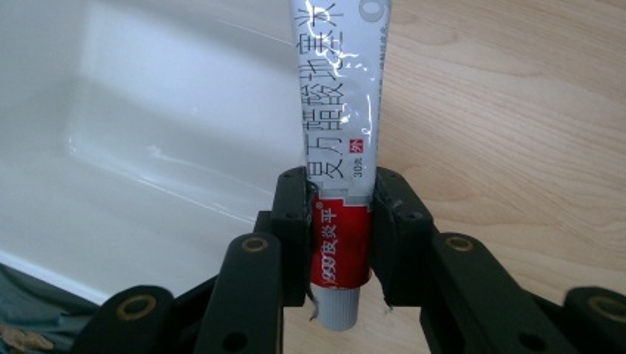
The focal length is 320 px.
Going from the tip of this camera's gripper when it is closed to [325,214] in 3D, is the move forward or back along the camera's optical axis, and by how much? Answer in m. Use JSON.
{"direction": "back", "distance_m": 0.019}

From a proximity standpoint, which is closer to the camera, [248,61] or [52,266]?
[52,266]

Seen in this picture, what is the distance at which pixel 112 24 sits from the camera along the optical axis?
260mm

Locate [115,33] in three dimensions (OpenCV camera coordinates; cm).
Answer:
(-16.1, -11.8, 26.1)

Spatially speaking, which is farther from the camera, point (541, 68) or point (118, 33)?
point (118, 33)

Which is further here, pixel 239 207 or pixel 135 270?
pixel 239 207

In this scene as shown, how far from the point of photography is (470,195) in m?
0.25

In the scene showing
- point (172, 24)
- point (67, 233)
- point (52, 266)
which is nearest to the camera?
point (52, 266)

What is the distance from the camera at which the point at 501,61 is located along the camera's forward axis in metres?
0.23

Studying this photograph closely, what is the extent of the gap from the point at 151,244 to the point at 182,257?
0.088 ft

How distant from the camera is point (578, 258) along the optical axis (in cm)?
24.4

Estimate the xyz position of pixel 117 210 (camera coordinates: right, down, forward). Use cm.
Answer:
(-16.5, 2.8, 26.9)

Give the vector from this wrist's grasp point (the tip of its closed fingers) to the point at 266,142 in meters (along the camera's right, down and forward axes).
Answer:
(-0.046, -0.034, 0.147)

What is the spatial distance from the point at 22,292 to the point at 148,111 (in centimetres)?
23.0

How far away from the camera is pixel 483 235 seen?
0.822 feet

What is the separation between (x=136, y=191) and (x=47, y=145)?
0.276 feet

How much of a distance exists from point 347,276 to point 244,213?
187 millimetres

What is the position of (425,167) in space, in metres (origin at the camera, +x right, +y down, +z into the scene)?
(0.088, -0.007, 0.248)

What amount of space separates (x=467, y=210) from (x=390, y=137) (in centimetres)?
8.2

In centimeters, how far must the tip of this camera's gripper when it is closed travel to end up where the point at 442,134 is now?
16.2

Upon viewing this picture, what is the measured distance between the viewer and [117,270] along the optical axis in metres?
0.21

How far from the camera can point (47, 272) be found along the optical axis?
0.18 metres

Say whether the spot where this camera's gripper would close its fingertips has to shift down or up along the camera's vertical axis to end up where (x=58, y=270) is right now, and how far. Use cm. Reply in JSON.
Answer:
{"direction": "down", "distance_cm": 4.7}

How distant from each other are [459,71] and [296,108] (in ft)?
0.41

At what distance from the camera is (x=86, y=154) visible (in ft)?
0.93

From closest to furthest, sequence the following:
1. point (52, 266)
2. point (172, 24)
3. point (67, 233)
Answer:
1. point (52, 266)
2. point (67, 233)
3. point (172, 24)

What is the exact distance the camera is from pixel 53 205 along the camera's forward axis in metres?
0.24
